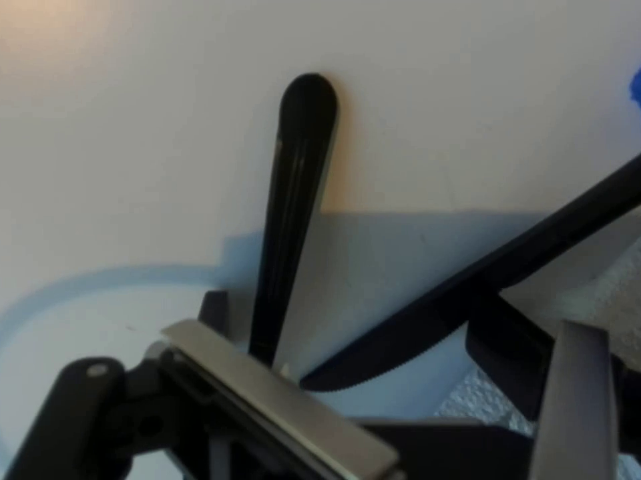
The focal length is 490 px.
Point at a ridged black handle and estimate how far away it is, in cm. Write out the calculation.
Location: (308, 102)
Opposite edges: (278, 342), (313, 73)
Size in the image = √((313 - 278)² + (342 - 73)²) = 271 px
Actual size ≈ 7.9 cm
Depth = focal length · actual size / size in the image = 490 · 7.9 / 271 = 14.3 cm
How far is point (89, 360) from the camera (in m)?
0.109
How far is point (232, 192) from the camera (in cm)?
14.7
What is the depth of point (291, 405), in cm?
8.9
